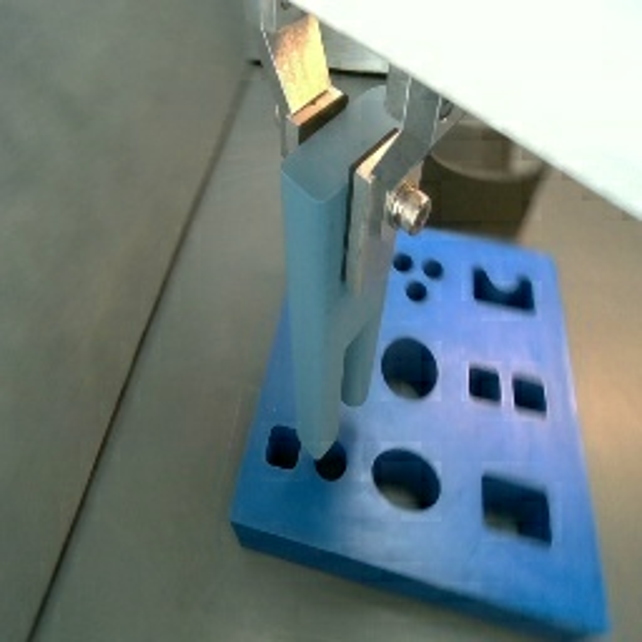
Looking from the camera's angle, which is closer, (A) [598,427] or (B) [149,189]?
(A) [598,427]

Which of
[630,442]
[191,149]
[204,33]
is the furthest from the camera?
[204,33]

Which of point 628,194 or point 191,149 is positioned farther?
point 191,149

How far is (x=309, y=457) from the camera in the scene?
0.268m

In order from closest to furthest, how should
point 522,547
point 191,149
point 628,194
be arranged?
point 628,194, point 522,547, point 191,149

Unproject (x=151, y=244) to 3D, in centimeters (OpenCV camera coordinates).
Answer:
(-16.3, -6.0, 39.5)

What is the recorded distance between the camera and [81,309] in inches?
12.93

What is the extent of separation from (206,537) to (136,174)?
0.277 m

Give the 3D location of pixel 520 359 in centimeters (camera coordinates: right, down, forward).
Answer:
(16.0, 2.1, 30.2)

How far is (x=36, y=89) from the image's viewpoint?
342 mm

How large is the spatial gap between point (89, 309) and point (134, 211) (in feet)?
0.305

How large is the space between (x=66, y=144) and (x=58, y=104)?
1.20 inches

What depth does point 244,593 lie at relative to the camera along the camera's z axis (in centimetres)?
27.5

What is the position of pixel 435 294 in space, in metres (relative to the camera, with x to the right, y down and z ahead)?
(0.103, -0.019, 0.333)

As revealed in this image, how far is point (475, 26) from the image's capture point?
0.067 m

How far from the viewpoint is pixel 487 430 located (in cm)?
27.6

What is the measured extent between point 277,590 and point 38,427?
0.196 m

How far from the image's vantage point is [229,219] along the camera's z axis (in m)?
0.448

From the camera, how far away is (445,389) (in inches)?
11.45

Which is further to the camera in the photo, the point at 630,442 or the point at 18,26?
the point at 18,26

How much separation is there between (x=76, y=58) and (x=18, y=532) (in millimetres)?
320

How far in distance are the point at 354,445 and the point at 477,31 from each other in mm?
229

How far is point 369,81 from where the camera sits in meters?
0.579
